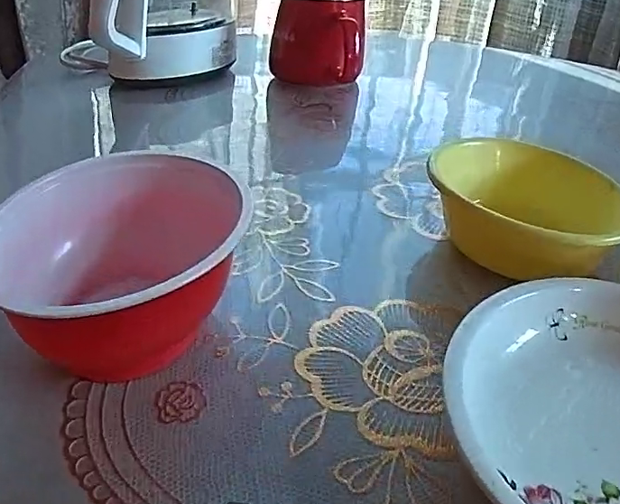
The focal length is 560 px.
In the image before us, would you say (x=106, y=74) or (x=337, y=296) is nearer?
(x=337, y=296)

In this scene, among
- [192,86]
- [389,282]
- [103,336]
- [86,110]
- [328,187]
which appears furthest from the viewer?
[192,86]

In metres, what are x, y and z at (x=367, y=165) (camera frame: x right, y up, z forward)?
(0.037, 0.058, 0.368)

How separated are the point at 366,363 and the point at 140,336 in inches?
3.52

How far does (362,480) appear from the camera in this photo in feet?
0.56

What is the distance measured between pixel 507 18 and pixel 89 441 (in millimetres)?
1056

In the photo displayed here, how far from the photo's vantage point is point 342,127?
0.42 m

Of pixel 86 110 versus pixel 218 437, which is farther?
pixel 86 110

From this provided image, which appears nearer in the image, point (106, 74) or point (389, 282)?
point (389, 282)

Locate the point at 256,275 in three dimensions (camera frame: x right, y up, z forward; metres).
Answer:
(-0.025, -0.011, 0.261)

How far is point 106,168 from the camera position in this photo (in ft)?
0.81

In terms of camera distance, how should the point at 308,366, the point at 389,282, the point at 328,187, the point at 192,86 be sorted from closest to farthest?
1. the point at 308,366
2. the point at 389,282
3. the point at 328,187
4. the point at 192,86

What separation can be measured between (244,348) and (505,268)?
0.422 ft

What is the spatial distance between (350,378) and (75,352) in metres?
0.10

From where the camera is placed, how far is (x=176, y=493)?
165mm

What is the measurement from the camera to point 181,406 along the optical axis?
0.640 feet

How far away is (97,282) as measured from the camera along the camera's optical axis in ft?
0.82

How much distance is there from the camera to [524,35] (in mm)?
980

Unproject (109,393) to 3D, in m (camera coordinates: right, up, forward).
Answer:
(-0.079, -0.049, 0.200)

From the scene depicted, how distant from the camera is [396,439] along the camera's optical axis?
184mm

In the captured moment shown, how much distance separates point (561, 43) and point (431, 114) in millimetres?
707

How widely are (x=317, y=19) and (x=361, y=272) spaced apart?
29.5cm

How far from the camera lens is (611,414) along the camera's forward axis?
188 mm
